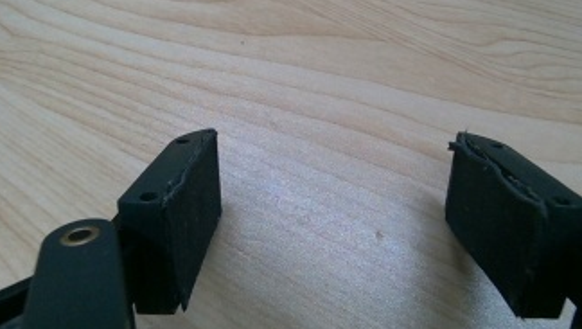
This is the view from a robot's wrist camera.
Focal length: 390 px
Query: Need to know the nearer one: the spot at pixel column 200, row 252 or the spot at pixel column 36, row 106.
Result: The spot at pixel column 200, row 252.
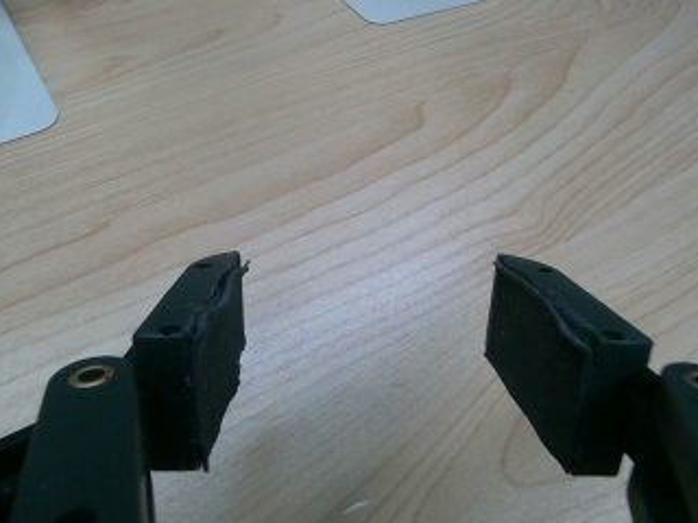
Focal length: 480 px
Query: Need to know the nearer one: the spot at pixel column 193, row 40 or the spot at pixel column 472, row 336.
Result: The spot at pixel column 472, row 336.
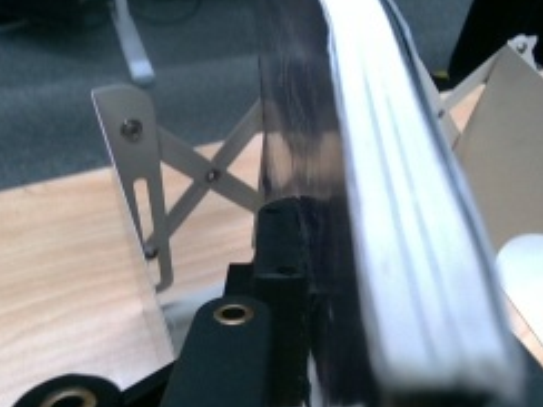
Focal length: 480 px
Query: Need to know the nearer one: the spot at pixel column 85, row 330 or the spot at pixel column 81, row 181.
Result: The spot at pixel column 85, row 330.
